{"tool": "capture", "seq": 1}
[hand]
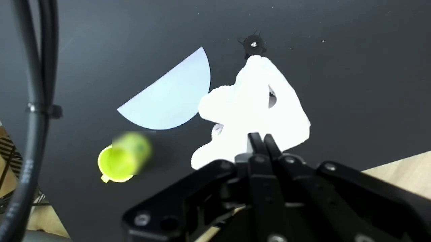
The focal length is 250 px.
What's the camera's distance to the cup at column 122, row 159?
Depth: 58.4 cm.
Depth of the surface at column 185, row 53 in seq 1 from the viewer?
Close to 56.5 cm.
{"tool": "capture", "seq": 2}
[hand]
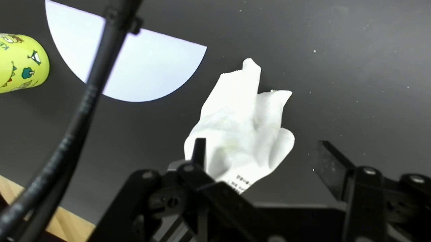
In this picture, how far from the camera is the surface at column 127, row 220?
Looks like 8.5 cm.
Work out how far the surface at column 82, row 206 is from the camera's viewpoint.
Somewhere near 49.6 cm.
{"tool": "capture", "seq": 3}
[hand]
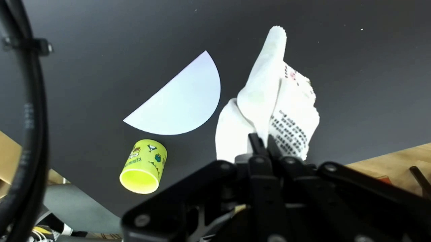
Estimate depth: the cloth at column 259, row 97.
16.5 cm.
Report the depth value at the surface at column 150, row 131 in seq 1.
The camera is 62.0 cm from the surface at column 150, row 131 in seq 1.
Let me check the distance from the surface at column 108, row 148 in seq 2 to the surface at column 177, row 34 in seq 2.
Just about 23.9 cm.
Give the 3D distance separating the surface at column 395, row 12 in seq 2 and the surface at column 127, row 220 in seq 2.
41.2 cm
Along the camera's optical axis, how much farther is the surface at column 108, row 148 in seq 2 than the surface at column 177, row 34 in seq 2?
Roughly 7.4 cm.
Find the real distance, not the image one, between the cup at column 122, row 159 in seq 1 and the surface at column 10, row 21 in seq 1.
approx 41.2 cm
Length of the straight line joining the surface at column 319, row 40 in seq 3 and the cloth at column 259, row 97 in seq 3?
Best guess: 33.0 cm.
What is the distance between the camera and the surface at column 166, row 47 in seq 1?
It's 56.5 cm away.
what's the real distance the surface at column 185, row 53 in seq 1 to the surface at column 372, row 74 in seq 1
42.3 cm
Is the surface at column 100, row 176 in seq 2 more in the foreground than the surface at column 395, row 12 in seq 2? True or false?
False.
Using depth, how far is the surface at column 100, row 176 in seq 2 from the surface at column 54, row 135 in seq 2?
Just about 11.1 cm.
